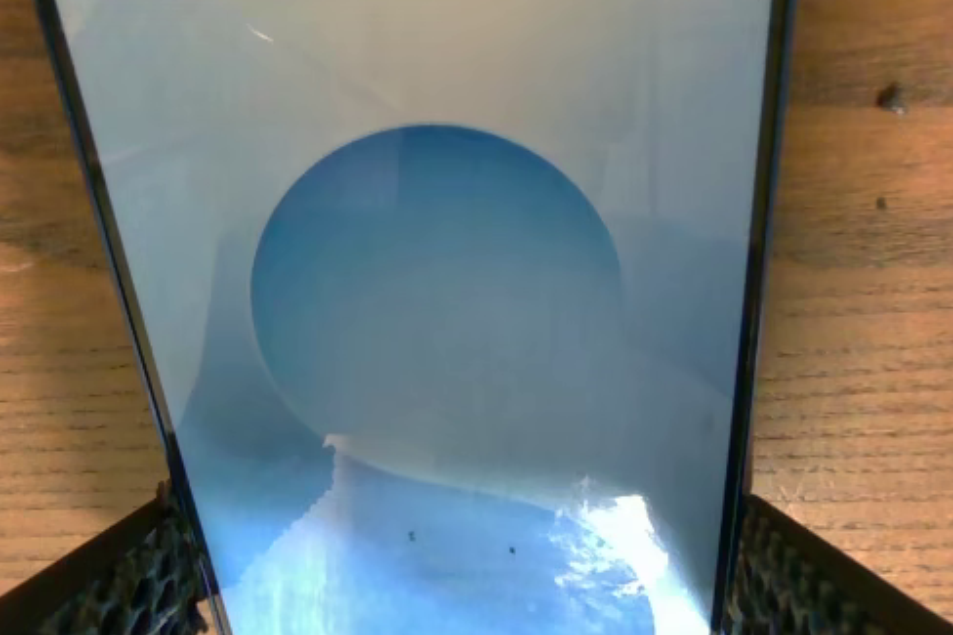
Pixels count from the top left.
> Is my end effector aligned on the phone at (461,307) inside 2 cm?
no
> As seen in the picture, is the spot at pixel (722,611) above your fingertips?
no
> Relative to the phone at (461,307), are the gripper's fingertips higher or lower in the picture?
lower
